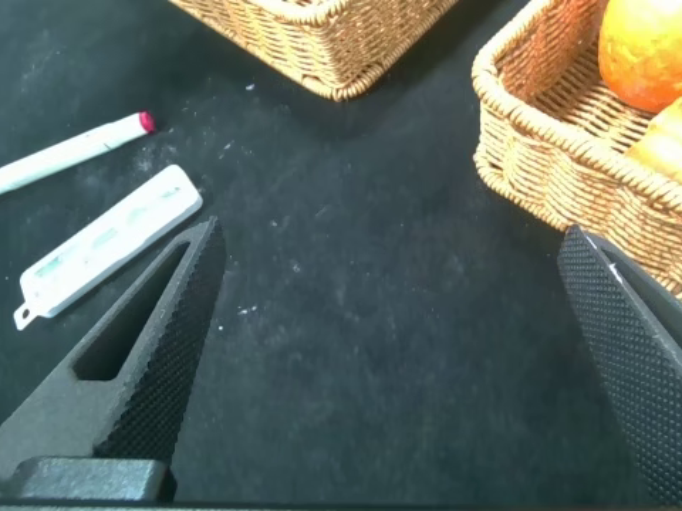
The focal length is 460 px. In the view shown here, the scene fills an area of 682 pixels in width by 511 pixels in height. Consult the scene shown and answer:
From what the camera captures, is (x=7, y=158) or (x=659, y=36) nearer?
(x=659, y=36)

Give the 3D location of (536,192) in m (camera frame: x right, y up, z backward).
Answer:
(0.099, 0.032, -0.229)

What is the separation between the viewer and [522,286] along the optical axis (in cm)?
22.8

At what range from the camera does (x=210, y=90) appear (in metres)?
0.357

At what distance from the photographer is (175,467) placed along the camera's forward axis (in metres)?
0.236

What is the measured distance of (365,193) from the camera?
0.911ft

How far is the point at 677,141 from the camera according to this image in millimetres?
181

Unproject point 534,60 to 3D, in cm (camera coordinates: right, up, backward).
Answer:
(10.0, 10.1, -23.4)

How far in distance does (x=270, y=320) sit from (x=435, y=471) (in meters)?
0.115

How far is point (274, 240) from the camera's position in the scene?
0.920 ft

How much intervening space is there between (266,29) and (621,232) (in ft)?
0.811

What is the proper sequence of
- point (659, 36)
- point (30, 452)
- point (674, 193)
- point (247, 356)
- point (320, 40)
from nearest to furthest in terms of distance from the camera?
point (30, 452) < point (674, 193) < point (659, 36) < point (247, 356) < point (320, 40)

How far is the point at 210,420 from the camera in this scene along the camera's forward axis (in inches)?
9.54

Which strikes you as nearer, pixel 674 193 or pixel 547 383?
pixel 674 193

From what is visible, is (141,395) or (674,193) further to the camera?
(674,193)

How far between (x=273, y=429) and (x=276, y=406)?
0.011 meters

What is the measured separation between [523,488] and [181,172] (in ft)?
0.885

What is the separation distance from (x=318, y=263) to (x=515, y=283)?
0.351 feet

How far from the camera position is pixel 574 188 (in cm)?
20.1

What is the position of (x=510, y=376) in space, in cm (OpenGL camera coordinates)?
(7.9, -5.7, -21.2)

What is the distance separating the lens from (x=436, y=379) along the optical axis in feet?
0.722

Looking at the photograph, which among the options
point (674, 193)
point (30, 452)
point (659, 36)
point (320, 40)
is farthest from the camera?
point (320, 40)

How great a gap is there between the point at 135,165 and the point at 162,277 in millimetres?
276
